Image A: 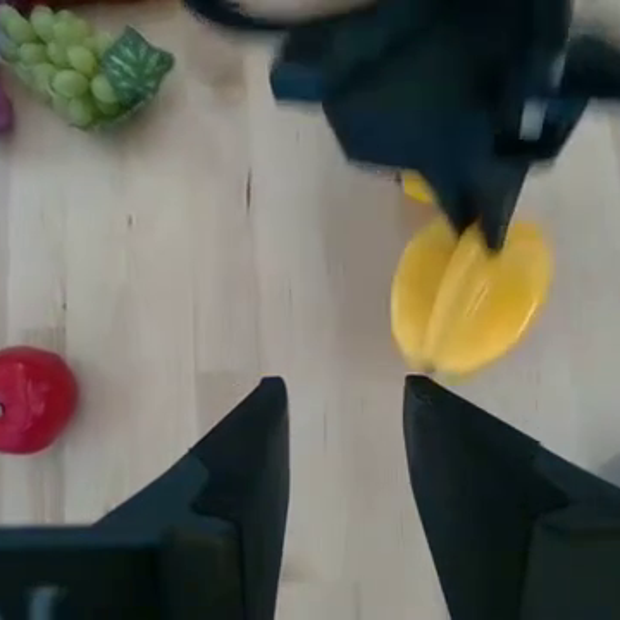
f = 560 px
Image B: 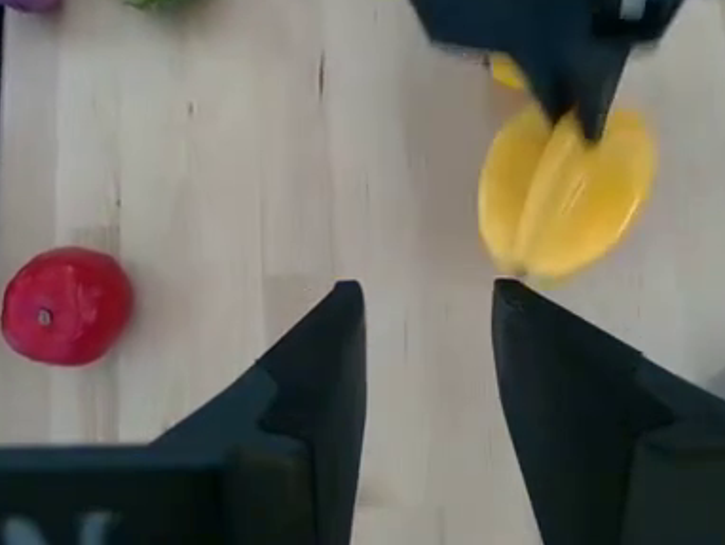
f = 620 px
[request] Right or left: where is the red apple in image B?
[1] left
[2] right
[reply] 1
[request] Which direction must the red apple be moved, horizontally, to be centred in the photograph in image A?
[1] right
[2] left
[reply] 1
